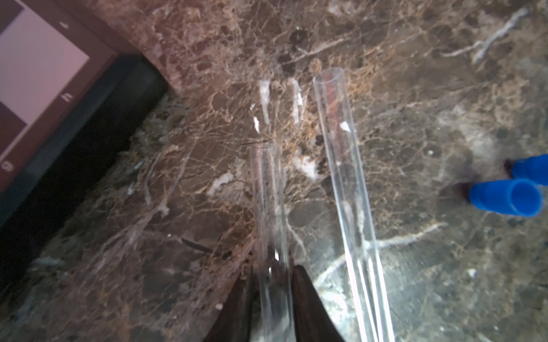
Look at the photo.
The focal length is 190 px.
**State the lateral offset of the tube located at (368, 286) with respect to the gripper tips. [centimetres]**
right 5.1

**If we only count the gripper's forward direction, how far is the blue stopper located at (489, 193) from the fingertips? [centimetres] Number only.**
1.5

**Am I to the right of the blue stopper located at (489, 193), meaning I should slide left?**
nope

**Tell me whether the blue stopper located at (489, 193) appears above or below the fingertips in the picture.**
above

